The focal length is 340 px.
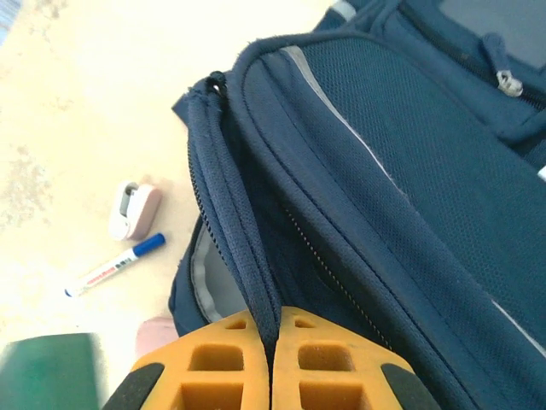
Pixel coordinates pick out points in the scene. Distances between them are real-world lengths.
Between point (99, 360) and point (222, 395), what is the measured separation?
37.7 centimetres

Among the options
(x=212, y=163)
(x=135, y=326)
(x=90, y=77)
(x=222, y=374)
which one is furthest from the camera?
(x=90, y=77)

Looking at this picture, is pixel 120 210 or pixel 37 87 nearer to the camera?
pixel 120 210

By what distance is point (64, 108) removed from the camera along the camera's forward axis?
463 millimetres

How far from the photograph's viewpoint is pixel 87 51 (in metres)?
0.47

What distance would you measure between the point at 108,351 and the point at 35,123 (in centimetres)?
33.8

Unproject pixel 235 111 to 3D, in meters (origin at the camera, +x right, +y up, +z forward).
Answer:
(-0.011, 0.027, 0.101)

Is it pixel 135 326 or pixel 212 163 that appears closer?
pixel 212 163

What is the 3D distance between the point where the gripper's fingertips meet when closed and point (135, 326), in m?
0.32

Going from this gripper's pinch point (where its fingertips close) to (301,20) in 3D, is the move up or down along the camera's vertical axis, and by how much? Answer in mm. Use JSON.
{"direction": "up", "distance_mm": 233}

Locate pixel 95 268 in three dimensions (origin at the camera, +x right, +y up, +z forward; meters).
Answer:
(-0.205, -0.077, 0.390)

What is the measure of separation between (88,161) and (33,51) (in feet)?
0.77

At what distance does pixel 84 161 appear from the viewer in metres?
0.43

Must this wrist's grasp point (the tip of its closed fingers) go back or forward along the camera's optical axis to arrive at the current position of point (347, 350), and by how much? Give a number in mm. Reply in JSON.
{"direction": "back", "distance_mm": 24}

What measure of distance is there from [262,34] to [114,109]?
21.0 centimetres

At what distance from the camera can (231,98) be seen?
0.10 m

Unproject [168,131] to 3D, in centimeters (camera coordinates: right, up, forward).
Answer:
(-12.1, 8.5, 39.5)

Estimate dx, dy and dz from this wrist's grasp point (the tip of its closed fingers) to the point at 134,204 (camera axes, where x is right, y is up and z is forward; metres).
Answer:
(-0.147, 0.032, 0.265)

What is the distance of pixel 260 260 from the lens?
0.260 ft

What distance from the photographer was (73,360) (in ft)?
1.21

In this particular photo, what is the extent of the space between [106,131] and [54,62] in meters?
0.17

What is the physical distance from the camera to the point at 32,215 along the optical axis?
0.44 m

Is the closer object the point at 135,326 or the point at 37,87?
the point at 135,326

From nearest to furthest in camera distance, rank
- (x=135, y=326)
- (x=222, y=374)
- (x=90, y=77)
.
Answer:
(x=222, y=374)
(x=135, y=326)
(x=90, y=77)

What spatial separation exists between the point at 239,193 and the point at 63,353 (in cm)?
40.5

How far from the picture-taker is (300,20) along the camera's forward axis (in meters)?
0.37

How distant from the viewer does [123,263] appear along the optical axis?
1.237ft
